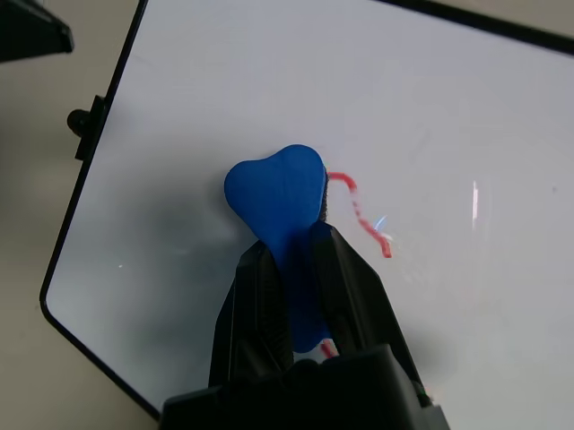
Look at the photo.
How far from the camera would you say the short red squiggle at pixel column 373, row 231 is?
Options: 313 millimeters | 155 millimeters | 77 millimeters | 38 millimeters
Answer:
155 millimeters
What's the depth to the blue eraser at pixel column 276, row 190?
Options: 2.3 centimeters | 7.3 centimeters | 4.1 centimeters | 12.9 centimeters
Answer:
12.9 centimeters
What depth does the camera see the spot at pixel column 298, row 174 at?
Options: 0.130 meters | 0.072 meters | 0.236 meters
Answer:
0.130 meters
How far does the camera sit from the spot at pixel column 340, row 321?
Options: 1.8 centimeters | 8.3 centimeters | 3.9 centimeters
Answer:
8.3 centimeters
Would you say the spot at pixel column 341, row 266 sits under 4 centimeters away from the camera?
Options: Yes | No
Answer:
No
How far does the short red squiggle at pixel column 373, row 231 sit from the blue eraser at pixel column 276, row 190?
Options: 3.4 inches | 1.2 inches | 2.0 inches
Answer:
2.0 inches
